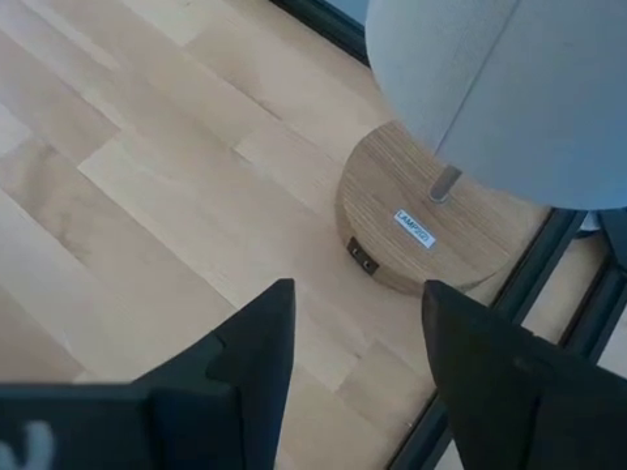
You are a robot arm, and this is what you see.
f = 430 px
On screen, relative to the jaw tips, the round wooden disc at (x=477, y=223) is higher.
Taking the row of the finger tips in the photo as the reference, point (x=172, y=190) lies above it.
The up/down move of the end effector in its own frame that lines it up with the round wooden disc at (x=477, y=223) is 5 cm down.
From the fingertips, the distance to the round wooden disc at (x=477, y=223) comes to 22 cm.
